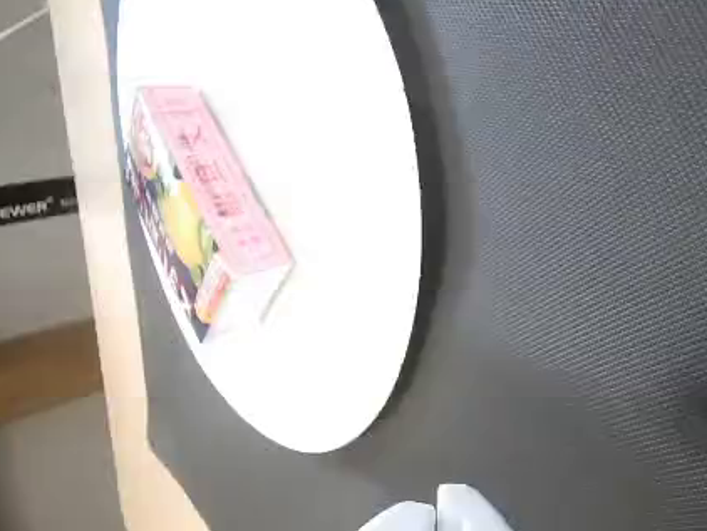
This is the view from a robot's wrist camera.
Now find how far the spot at pixel (558, 15) is from the spot at pixel (518, 198). I need it in cm.
3.3

Check: the mat located at (647, 171) nearer than 6.9 centimeters to camera?
nope

